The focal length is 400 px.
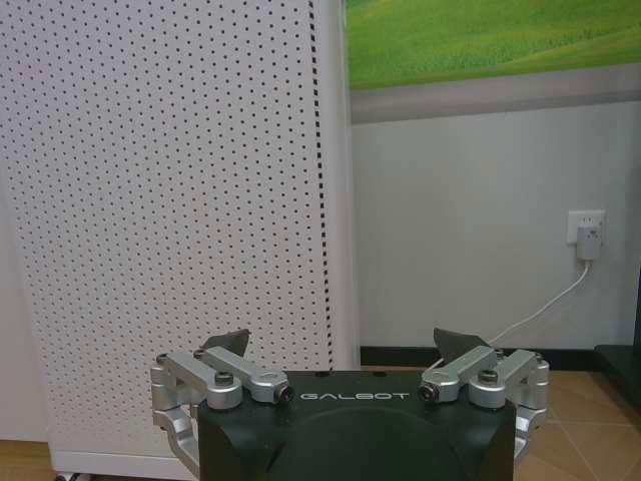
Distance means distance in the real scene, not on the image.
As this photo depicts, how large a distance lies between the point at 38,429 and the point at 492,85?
124.7 cm

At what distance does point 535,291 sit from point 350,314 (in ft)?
2.201

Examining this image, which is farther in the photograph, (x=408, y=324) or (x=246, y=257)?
(x=408, y=324)

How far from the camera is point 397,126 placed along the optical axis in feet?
3.366

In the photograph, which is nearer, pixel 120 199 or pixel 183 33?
pixel 183 33

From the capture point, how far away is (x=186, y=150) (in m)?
0.566

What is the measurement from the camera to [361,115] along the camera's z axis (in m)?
1.036

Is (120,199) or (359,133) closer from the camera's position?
(120,199)

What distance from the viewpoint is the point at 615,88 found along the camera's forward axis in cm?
92.7

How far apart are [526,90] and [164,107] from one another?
0.849 metres

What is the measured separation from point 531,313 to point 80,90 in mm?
1118

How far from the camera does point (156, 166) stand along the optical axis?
577 mm

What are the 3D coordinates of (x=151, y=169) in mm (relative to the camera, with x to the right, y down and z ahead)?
(-252, -114, 579)

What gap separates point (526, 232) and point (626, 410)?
18.02 inches

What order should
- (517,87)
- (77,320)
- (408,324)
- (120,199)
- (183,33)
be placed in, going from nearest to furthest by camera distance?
(183,33) → (120,199) → (77,320) → (517,87) → (408,324)

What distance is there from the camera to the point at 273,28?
51.7 centimetres

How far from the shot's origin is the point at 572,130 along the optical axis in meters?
0.959

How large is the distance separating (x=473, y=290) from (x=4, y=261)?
3.463ft

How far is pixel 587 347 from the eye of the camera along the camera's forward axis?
41.36 inches

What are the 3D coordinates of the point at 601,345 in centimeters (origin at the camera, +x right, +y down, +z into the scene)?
(72.4, 25.5, 101.5)

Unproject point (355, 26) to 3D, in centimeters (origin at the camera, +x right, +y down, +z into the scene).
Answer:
(8.3, -56.1, 99.4)

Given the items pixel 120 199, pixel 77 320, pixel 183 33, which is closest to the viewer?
pixel 183 33

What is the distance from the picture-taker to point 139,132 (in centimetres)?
57.1
